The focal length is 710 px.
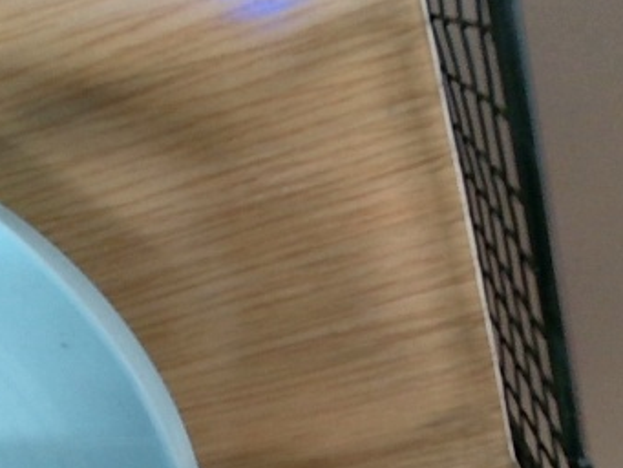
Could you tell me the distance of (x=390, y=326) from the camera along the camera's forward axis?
18.4 centimetres

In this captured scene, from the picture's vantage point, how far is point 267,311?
18.4cm

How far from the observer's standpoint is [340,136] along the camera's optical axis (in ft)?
0.55

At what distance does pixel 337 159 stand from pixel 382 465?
8.8 cm

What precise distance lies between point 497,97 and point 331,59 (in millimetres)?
164

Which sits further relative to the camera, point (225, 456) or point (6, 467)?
point (225, 456)

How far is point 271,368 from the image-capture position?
0.19 metres

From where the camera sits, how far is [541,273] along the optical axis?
334 millimetres

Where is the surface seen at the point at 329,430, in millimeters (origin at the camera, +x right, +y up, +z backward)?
(5, -55, -194)

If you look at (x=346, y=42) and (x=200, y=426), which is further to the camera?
(x=200, y=426)

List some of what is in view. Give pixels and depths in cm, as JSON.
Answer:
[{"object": "board", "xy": [287, 214], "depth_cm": 17.5}]

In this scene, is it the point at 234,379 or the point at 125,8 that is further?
the point at 234,379

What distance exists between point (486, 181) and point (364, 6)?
0.580ft

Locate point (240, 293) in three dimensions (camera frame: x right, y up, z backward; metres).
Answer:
(-0.019, -0.016, -0.182)

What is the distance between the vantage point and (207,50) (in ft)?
0.53

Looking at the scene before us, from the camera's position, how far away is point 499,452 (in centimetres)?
19.7

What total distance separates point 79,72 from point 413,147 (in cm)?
7.9

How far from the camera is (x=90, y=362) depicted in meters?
0.15
